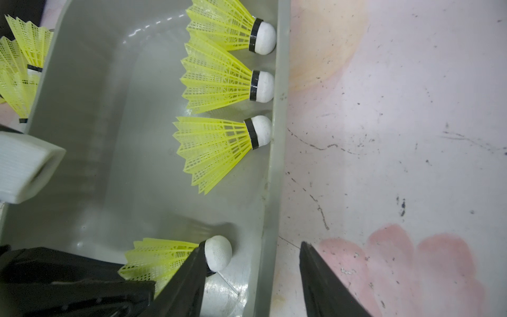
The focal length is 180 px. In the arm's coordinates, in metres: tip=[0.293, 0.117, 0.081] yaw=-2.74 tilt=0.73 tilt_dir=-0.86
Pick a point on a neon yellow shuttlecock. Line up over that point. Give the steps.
Neon yellow shuttlecock: pixel (220, 83)
Where the gripper would land: (254, 253)
Error right in the image ≈ -0.035 m
Error up in the image ≈ 0.117 m
Image right, in the arm's axes = (cos(yaw), sin(yaw)) = (cos(-2.74), sin(-2.74)) = (-0.920, -0.391)
Image up, in the arm's axes = (-sin(yaw), cos(yaw)) = (0.391, -0.920)
Move = error right × image right + error up × image up = -0.035 × (-0.920, -0.391) + 0.117 × (0.391, -0.920) = (0.078, -0.094) m
Goal = tip + move = (0.293, 0.117) + (0.078, -0.094) = (0.371, 0.023) m
Length of the move = √(0.078² + (-0.094)²) = 0.122 m
Lined up to begin with (within 0.02 m)? 0.122 ≥ 0.02, so no
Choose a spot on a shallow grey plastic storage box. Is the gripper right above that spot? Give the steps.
Shallow grey plastic storage box: pixel (118, 195)
Where the gripper would land: (254, 253)
Error right in the image ≈ -0.180 m
Error up in the image ≈ 0.030 m
Image right, in the arm's axes = (cos(yaw), sin(yaw)) = (cos(-2.74), sin(-2.74)) = (-0.920, -0.391)
Image up, in the arm's axes = (-sin(yaw), cos(yaw)) = (0.391, -0.920)
Move = error right × image right + error up × image up = -0.180 × (-0.920, -0.391) + 0.030 × (0.391, -0.920) = (0.177, 0.043) m
Goal = tip + move = (0.293, 0.117) + (0.177, 0.043) = (0.470, 0.160) m
Length of the move = √(0.177² + 0.043²) = 0.182 m
Lined up (within 0.02 m)? 0.182 ≥ 0.02, so no
